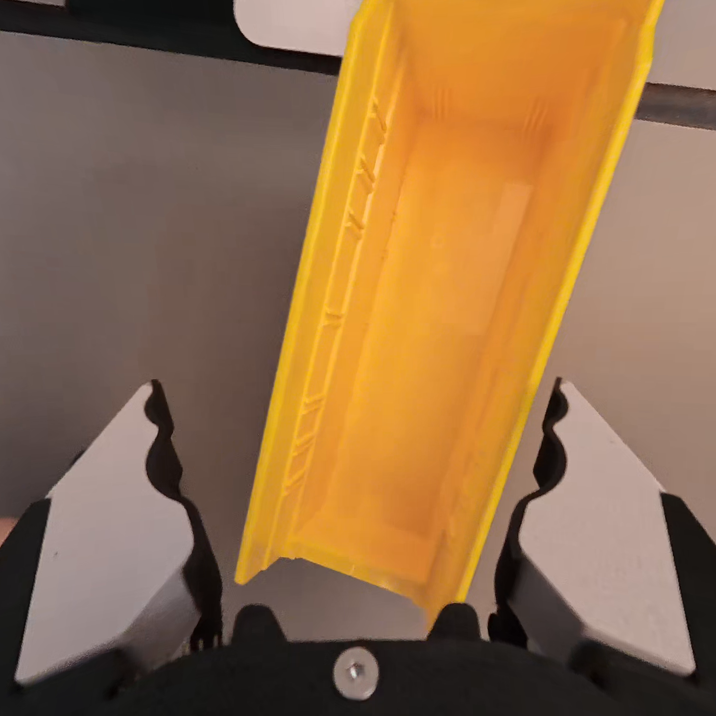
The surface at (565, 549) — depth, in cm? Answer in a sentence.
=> The distance between the lens and the surface at (565, 549) is 6.6 cm.
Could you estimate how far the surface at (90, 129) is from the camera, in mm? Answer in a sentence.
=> Seen from the camera, the surface at (90, 129) lies at a depth of 393 mm.
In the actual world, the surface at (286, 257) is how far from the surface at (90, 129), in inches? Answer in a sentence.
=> The direct distance between the surface at (286, 257) and the surface at (90, 129) works out to 8.8 in.
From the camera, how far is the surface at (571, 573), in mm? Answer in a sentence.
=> The estimated depth of the surface at (571, 573) from the camera is 62 mm.
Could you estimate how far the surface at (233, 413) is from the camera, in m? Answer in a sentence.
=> The distance from the camera to the surface at (233, 413) is 0.377 m.
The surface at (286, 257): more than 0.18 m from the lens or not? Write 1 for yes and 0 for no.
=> 1
